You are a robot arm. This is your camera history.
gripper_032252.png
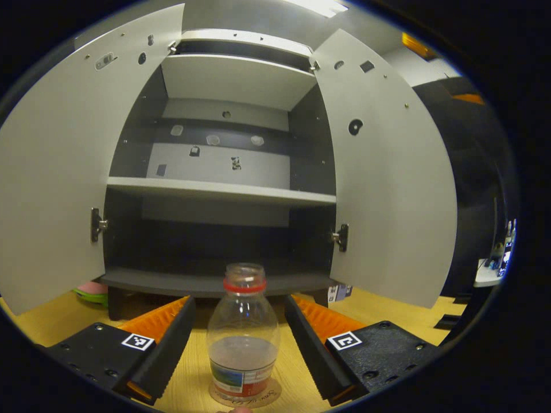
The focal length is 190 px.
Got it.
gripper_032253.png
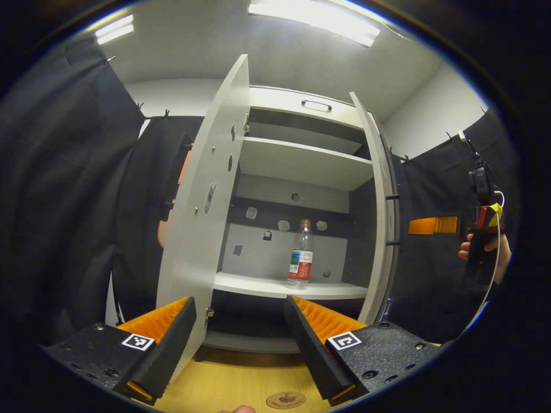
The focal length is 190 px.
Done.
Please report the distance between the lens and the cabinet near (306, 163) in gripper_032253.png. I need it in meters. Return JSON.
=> {"estimate_m": 0.600}
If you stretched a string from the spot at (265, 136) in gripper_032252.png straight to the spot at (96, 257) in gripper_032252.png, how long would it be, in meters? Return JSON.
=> {"estimate_m": 0.645}
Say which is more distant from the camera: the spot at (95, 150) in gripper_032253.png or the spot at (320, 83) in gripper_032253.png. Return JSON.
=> {"estimate": "spot at (320, 83) in gripper_032253.png"}
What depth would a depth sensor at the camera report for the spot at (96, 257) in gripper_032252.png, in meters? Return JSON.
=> {"estimate_m": 0.175}
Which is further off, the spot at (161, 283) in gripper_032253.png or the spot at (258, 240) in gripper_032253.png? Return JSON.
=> {"estimate": "spot at (258, 240) in gripper_032253.png"}
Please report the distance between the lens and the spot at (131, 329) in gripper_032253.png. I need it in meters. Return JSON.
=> {"estimate_m": 0.058}
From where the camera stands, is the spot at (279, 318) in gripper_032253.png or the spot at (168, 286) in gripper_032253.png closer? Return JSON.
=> {"estimate": "spot at (168, 286) in gripper_032253.png"}
